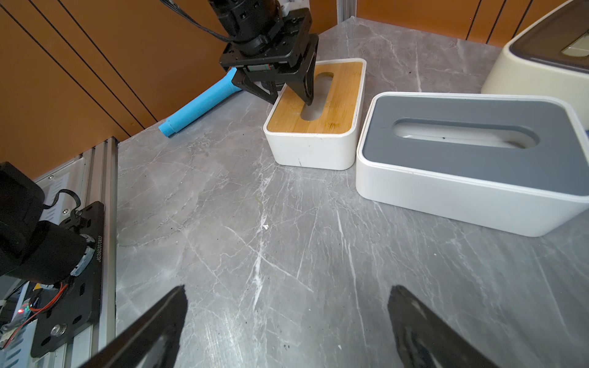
In the left-right direction, the blue microphone located at (197, 106) is displaced from the claw by 7.8 inches left.
The photo places the blue microphone located at (197, 106) at a depth of 17.4 inches.
In the camera picture, the jaws need to travel toward the blue microphone located at (197, 106) by going up.
